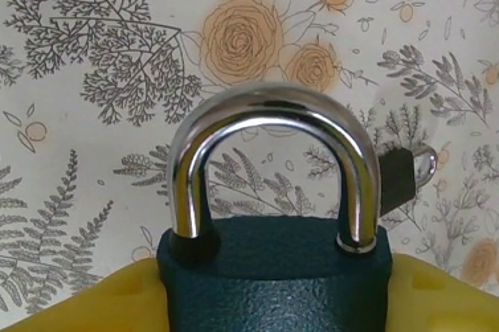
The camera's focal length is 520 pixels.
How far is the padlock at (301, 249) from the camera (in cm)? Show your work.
Actual span ≈ 3.9 cm
Endpoints: (158, 249), (389, 249)
Span in the image = 389 - 158 = 231 px
Distance from the camera = focal length * actual span / span in the image = 520 * 3.9 / 231 = 8.8 cm
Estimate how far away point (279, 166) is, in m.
0.256
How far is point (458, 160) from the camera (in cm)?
32.8
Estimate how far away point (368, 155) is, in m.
0.080
